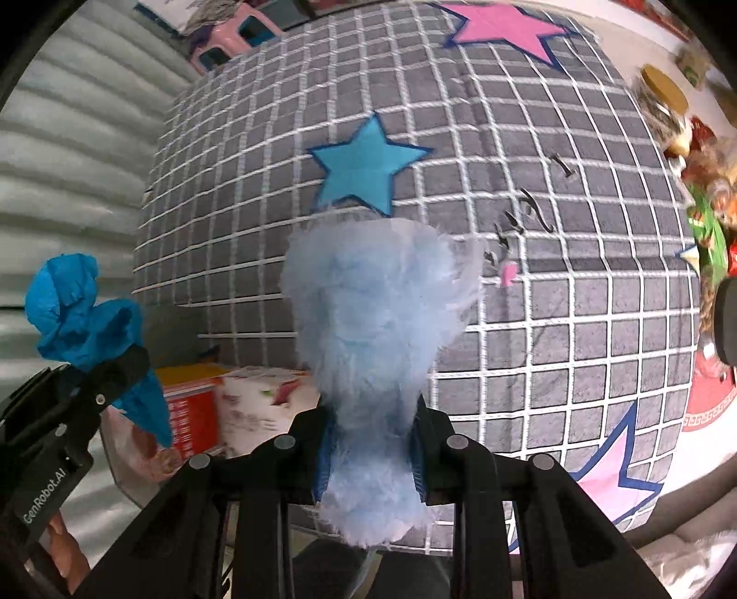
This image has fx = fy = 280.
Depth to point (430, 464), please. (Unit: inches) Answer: 2.9 in.
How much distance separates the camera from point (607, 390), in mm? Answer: 188 mm.
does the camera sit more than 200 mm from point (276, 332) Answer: Yes.
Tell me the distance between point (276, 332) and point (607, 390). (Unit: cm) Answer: 33.3 cm.
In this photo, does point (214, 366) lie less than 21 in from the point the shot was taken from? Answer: Yes.
